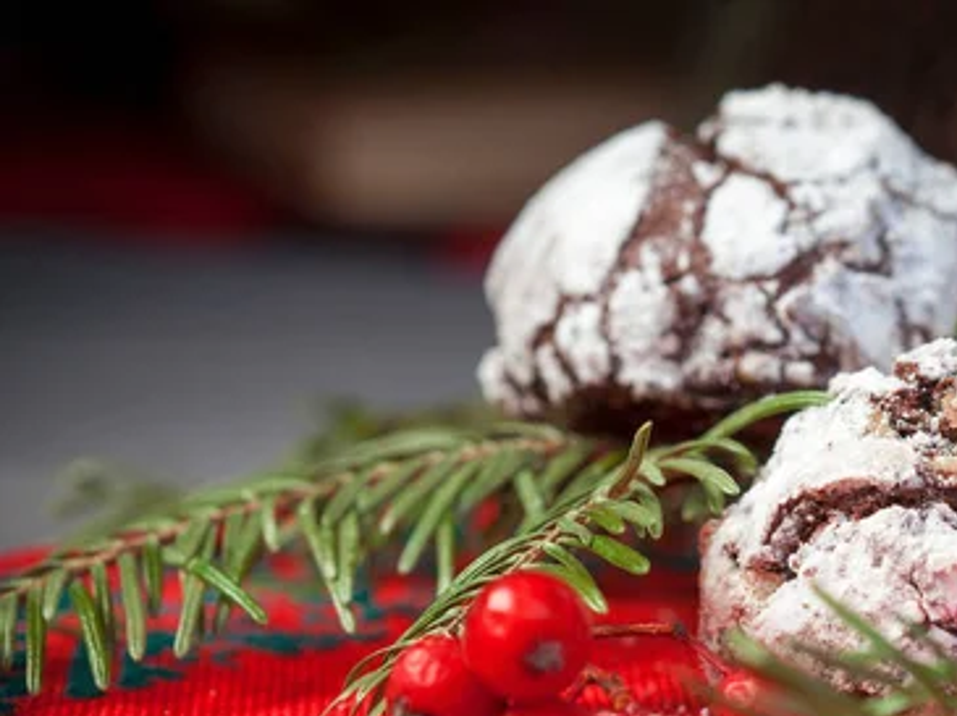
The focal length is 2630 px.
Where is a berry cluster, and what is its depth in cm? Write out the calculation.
Position in the image: (538, 693)
Opposite edges: (391, 677), (759, 714)
Apparent size = √((759 - 391)² + (714 - 677)²) = 370 px
Physical size ≈ 2.7 cm
Distance = focal length × physical size / apparent size = 2630 × 2.7 / 370 = 19.2 cm
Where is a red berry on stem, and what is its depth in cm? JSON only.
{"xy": [528, 636], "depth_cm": 19.4}
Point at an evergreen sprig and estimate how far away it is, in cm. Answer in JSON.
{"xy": [580, 533], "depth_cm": 21.4}
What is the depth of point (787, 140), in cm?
24.9
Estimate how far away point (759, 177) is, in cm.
24.5
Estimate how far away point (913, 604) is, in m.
0.202
